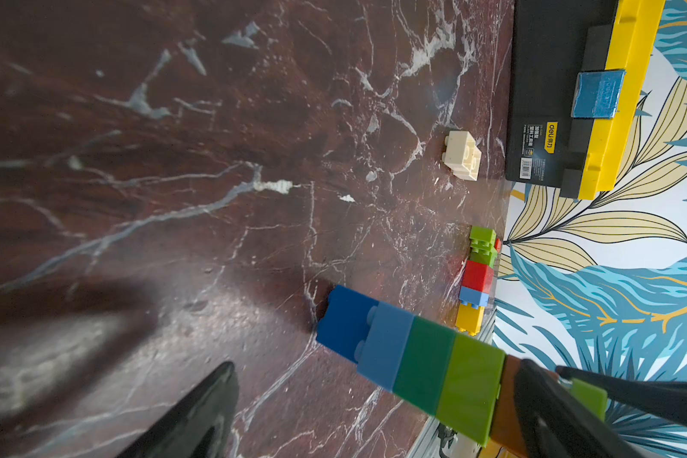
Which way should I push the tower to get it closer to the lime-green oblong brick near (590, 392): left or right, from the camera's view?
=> right
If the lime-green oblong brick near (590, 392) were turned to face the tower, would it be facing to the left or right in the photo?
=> left
